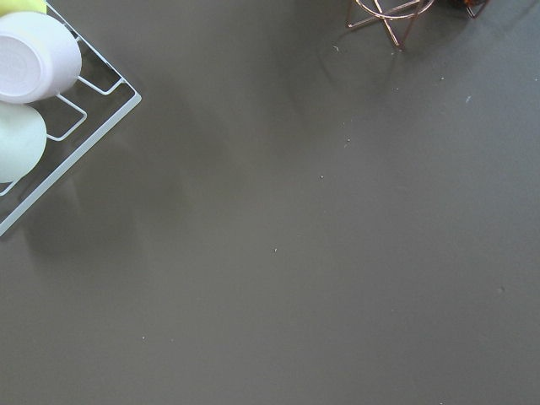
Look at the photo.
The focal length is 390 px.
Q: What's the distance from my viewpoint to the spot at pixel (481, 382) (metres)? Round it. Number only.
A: 0.38
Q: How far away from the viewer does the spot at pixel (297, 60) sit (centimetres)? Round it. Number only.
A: 44
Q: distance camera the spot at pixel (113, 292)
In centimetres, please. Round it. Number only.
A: 42
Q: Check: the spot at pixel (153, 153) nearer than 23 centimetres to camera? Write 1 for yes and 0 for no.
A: 0
